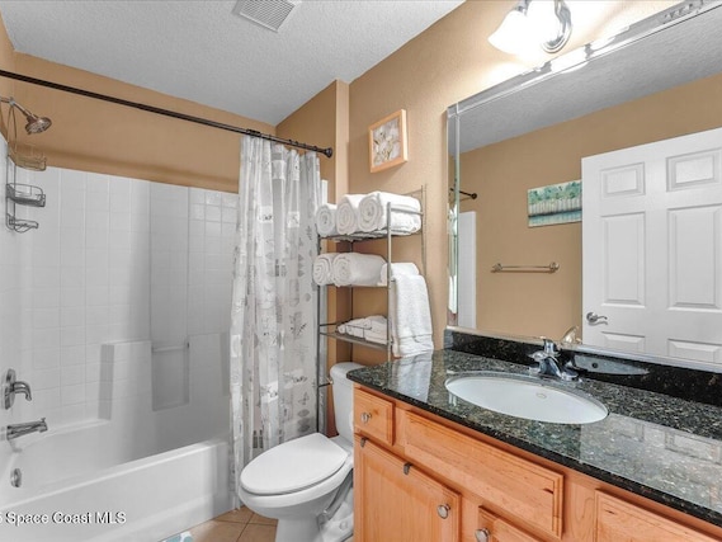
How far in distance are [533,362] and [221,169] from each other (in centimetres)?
230

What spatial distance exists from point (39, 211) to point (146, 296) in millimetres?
703

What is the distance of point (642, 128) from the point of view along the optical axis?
3.28ft

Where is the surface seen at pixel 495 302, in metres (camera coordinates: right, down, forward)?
(0.53, 0.12, 1.35)

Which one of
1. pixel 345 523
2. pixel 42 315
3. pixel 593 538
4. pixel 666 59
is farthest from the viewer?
pixel 42 315

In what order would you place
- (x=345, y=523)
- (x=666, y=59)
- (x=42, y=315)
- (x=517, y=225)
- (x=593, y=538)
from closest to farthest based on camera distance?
(x=593, y=538)
(x=666, y=59)
(x=517, y=225)
(x=345, y=523)
(x=42, y=315)

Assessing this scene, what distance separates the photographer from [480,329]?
139 cm

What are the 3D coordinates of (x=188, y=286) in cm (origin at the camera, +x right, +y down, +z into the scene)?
(-119, 10, 235)

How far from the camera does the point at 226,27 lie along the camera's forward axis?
1.59 meters

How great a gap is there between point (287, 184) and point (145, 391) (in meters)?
1.58

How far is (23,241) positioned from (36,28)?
1046 millimetres

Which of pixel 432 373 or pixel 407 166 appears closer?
pixel 432 373

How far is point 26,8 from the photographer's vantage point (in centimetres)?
149

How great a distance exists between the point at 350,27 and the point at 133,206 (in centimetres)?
166

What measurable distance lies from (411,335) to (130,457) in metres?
1.92

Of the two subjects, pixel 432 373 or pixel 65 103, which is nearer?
pixel 432 373

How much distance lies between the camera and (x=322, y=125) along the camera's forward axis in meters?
2.16

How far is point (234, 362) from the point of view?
1.73 meters

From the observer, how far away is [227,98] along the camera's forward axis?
7.32ft

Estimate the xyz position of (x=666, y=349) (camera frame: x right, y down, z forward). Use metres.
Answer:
(0.85, 0.22, 0.95)

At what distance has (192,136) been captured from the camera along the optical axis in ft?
7.67

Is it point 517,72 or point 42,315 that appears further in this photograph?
point 42,315

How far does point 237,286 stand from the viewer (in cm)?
175
